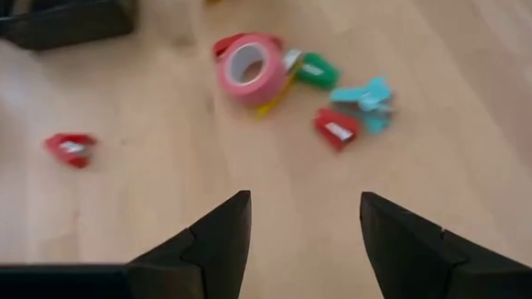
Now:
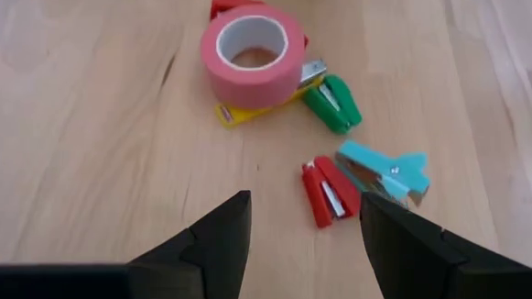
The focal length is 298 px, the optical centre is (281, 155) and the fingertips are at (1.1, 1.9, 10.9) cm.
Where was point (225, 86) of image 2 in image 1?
[243, 98]
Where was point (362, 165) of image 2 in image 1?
[346, 101]
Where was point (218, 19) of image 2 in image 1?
[221, 60]
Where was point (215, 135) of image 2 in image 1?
[254, 129]
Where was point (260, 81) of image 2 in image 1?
[261, 84]
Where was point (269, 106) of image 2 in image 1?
[275, 96]
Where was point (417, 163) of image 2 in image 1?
[379, 82]
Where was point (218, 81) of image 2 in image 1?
[238, 97]
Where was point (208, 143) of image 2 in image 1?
[253, 136]
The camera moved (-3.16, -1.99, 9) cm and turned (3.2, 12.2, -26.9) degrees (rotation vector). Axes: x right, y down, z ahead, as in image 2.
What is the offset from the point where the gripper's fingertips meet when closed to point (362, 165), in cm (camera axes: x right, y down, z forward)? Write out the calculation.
Same point in image 1: (346, 101)
Lens distortion: small
Without the rotation = (346, 101) rotated by (-3.2, -12.2, 26.9) degrees = (296, 138)
Parallax in x = 296 - 362 = -66 px
Pixels from centre = 296 - 281 = 15 px
Depth = (focal length × move right - pixels from centre × move ahead) / parallax = (298 × (-3.16) - 15 × 9) / (-66) = (-941.68 - 135) / (-66) = -1076.68 / (-66) = 16.3 cm
Right of the camera = (x - centre x) × depth / focal length = (362 - 281) × 16.3 / 298 = 4.4 cm
Down from the camera = (y - centre y) × depth / focal length = (165 - 155) × 16.3 / 298 = 0.5 cm
From the fingertips = (right, down, depth) - fingertips = (4.4, 0.5, 16.3) - (1.1, 1.9, 10.9) = (3.3, -1.4, 5.4) cm
Would closing now pinch that exact spot? no
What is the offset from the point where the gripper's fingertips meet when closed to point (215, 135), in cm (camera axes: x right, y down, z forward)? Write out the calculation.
Same point in image 1: (254, 129)
Lens distortion: small
Without the rotation = (254, 129) rotated by (-3.2, -12.2, 26.9) degrees = (202, 120)
Parallax in y = 120 - 135 = -15 px
Pixels from centre = 120 - 155 = -35 px
Depth = (focal length × move down - pixels from centre × move ahead) / parallax = (298 × (-1.99) - (-35) × 9) / (-15) = (-593.02 - (-315)) / (-15) = -278.02 / (-15) = 18.5 cm
Right of the camera = (x - centre x) × depth / focal length = (215 - 281) × 18.5 / 298 = -4.1 cm
Down from the camera = (y - centre y) × depth / focal length = (135 - 155) × 18.5 / 298 = -1.2 cm
From the fingertips = (right, down, depth) - fingertips = (-4.1, -1.2, 18.5) - (1.1, 1.9, 10.9) = (-5.2, -3.1, 7.6) cm
Would closing now pinch that exact spot? no
